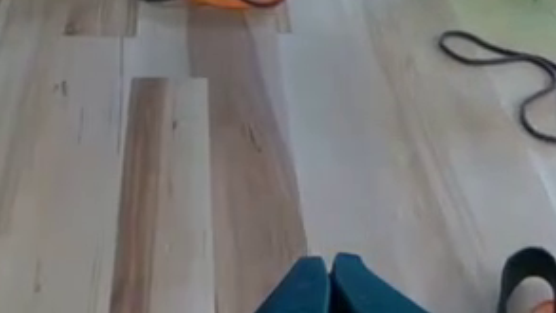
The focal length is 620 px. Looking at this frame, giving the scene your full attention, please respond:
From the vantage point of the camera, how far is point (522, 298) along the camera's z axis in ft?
0.912

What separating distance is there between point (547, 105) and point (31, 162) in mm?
299

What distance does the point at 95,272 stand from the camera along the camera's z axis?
0.871 feet

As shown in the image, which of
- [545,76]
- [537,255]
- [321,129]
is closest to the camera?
[537,255]

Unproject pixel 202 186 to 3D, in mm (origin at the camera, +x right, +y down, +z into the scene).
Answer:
(-38, 15, 306)

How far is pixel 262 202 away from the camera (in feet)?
0.993

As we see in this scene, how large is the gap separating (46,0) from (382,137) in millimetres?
235

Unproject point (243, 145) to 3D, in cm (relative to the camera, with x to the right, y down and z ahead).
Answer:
(-1.8, -0.6, 32.9)

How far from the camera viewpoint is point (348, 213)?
304mm

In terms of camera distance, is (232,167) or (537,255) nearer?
(537,255)

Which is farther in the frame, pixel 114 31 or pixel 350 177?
pixel 114 31

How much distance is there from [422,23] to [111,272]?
0.277 meters

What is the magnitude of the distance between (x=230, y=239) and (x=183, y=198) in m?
0.034

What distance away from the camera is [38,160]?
30.7 centimetres

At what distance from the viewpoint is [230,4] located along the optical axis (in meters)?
0.420

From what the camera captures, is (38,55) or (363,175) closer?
(363,175)

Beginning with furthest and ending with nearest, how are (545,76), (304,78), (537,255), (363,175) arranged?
(545,76) > (304,78) > (363,175) > (537,255)

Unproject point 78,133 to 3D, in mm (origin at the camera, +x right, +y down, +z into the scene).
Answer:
(-104, -12, 322)

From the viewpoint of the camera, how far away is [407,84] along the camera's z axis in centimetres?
38.0

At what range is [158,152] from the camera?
0.319 m

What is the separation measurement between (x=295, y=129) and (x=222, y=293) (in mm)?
111

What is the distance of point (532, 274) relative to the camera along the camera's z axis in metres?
0.272

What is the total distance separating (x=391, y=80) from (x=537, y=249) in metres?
0.149
